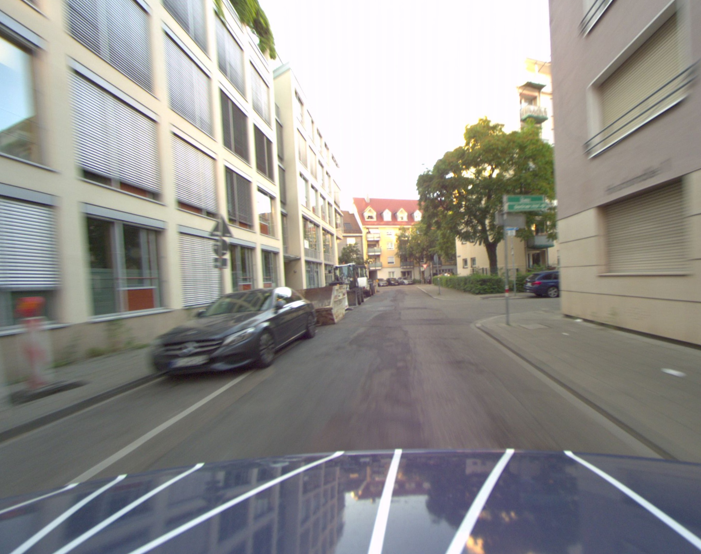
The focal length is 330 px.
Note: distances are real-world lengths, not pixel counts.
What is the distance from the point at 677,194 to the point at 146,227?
12.3 m

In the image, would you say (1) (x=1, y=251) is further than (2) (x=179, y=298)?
No

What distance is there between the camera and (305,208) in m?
25.8

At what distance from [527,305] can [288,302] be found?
10.3m

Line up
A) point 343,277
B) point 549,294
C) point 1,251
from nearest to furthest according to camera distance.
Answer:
point 1,251, point 549,294, point 343,277

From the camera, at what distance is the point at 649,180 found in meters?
5.12

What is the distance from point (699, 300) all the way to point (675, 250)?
1122 mm

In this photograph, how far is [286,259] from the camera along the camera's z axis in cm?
2274

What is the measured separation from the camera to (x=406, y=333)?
9096 mm

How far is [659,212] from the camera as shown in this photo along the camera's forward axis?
520 centimetres

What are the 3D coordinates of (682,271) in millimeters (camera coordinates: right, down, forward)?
(5560, -107, 4747)

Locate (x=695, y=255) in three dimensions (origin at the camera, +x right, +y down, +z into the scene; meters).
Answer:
(5.28, -0.33, 4.32)

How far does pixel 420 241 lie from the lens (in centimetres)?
5749

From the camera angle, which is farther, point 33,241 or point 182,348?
point 33,241

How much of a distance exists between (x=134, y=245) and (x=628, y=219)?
13.2m

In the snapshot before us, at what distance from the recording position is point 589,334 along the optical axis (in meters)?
6.53

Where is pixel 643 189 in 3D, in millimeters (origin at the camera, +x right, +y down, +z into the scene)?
(5320, -1588, 5276)

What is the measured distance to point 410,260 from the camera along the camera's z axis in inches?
2620

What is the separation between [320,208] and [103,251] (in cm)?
2076

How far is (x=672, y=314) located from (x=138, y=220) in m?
12.4

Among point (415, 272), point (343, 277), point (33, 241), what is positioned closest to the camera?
point (33, 241)

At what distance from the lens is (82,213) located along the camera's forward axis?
8.38 meters

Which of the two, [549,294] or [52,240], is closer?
[52,240]
